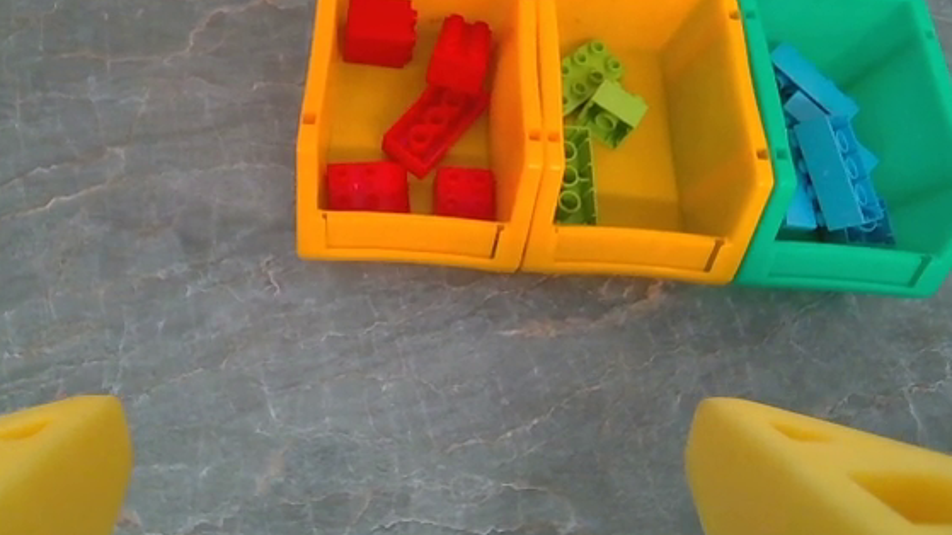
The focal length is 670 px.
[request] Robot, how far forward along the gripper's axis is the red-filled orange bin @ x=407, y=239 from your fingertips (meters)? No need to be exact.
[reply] About 0.24 m, forward only.
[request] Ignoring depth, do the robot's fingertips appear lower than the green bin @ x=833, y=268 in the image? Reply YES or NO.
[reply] YES.
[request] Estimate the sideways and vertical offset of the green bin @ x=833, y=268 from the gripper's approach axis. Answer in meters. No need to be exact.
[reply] Go 0.24 m right and 0.13 m down.
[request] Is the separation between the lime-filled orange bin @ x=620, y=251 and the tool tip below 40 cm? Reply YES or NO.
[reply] YES
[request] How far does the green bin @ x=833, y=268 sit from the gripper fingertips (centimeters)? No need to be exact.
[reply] 37 cm, roughly.
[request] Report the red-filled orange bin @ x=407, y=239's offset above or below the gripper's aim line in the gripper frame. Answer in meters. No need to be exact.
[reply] It's 0.11 m down.
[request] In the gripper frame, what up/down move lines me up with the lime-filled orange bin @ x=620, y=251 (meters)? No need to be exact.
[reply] You'd move 0.12 m down.
